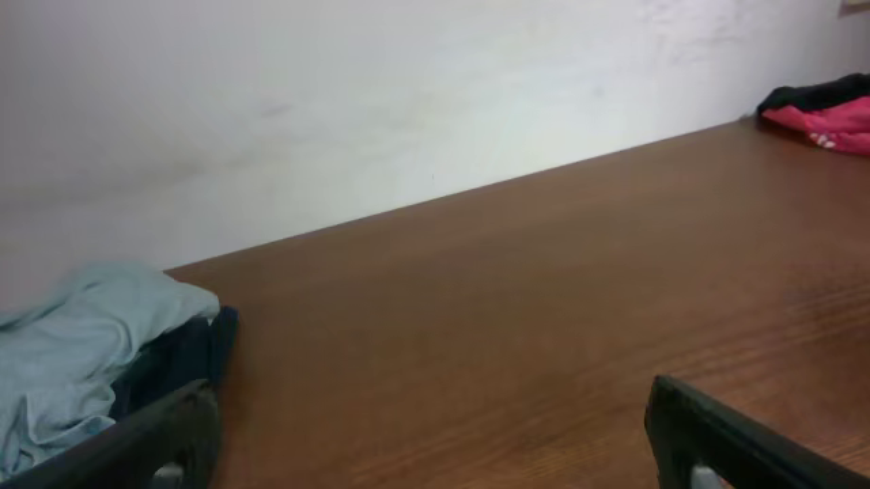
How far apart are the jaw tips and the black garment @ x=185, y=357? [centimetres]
32.3
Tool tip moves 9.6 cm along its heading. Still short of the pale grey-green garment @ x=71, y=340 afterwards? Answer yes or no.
Yes
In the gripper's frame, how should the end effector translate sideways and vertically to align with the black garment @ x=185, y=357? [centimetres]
left: 19.7, then down: 16.0
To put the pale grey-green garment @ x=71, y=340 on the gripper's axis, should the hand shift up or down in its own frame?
down
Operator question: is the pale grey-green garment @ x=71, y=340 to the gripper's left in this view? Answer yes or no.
Yes
